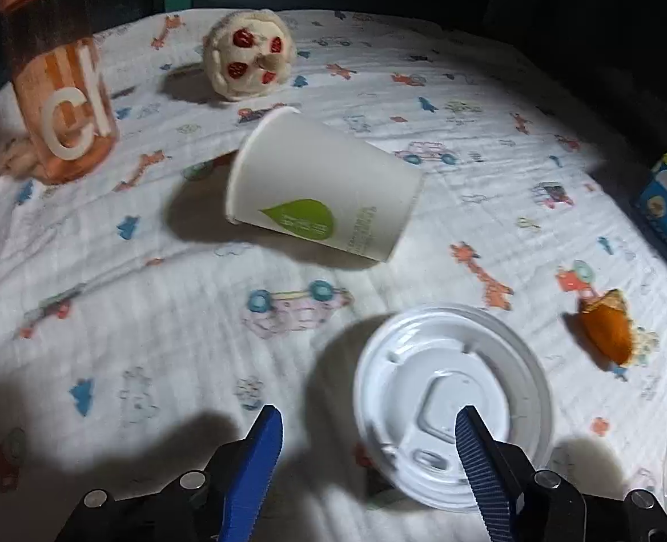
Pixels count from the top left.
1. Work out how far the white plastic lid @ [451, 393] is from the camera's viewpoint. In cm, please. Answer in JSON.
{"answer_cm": 15.1}
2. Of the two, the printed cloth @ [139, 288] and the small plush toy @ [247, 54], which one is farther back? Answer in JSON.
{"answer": "small plush toy"}
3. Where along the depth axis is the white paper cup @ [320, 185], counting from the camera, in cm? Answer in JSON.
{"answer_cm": 15.7}
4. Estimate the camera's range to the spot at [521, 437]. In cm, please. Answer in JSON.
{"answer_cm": 13.6}
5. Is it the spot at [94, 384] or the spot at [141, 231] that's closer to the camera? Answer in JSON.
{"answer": "spot at [94, 384]"}
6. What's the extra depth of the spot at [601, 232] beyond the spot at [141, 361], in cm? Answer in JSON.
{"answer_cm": 9.7}
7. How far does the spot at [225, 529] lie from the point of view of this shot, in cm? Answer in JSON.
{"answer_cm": 5.7}
